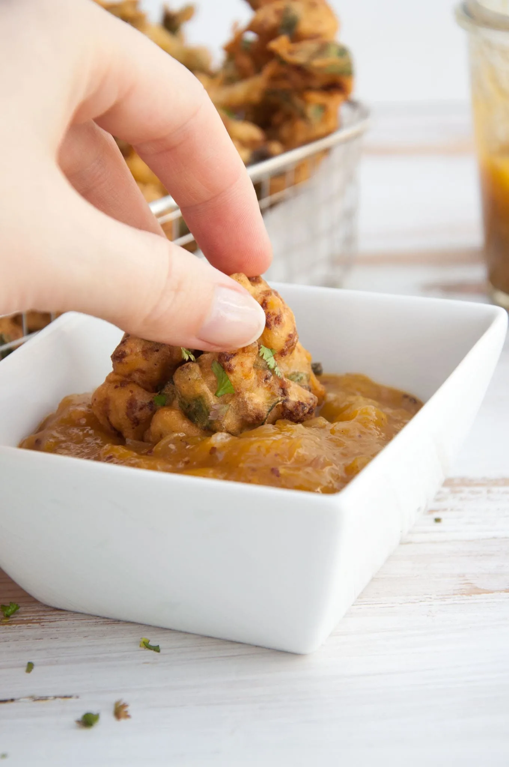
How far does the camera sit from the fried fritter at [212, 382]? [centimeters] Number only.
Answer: 31.5
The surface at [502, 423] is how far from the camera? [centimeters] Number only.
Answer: 41.6
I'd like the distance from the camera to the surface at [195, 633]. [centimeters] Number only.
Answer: 30.6
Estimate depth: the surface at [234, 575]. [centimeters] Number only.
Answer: 28.3
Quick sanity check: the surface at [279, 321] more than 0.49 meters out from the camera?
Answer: no
